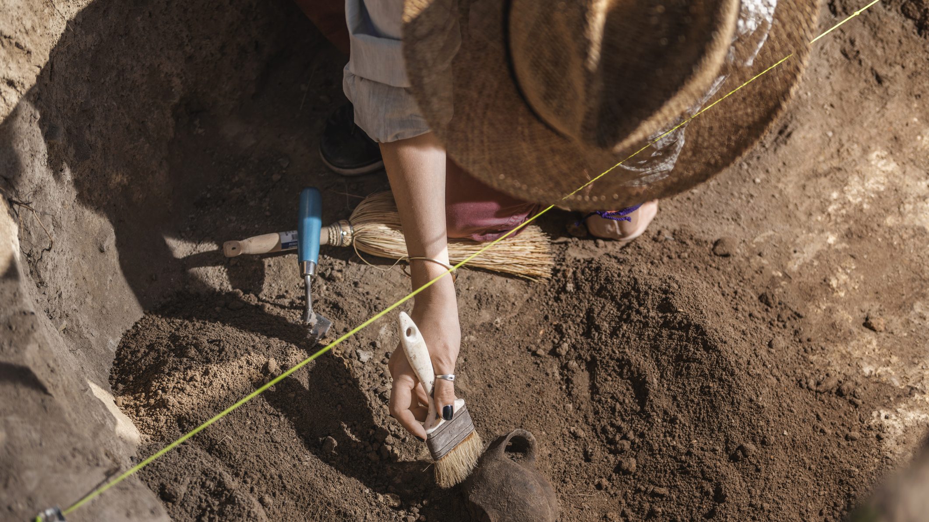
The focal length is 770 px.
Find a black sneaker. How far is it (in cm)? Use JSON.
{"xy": [348, 145], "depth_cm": 109.2}
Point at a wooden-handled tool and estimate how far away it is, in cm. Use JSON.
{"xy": [390, 241], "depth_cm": 101.8}
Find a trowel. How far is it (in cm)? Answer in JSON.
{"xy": [311, 257], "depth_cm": 94.7}
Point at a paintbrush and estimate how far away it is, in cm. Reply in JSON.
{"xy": [439, 431], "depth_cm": 80.7}
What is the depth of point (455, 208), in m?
1.000
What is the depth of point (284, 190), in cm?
109.2
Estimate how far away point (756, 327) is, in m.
0.933
